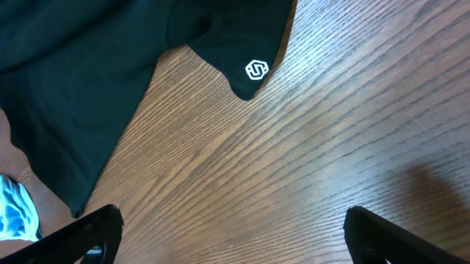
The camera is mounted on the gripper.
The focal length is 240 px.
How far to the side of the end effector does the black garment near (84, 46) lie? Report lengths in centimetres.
18.8 centimetres to the left

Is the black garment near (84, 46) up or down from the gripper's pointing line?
up

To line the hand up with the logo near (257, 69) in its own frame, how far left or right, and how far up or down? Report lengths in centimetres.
1.9 centimetres to the right / 3.6 centimetres up

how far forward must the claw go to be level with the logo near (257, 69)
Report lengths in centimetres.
12.5 centimetres

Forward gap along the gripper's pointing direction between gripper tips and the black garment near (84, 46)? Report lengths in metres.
0.240 metres

